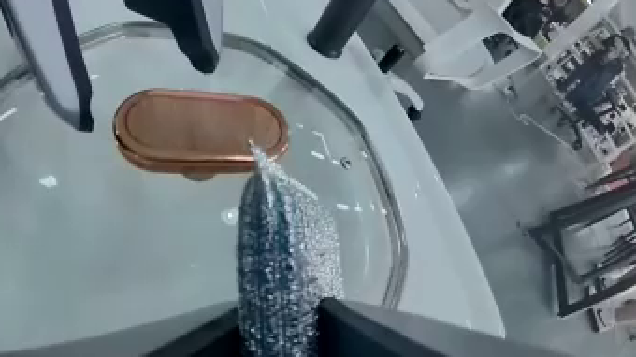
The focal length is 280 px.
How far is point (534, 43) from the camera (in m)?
0.631
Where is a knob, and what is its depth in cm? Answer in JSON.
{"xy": [197, 131], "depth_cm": 11.1}
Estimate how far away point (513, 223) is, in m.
1.183
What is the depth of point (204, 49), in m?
0.160
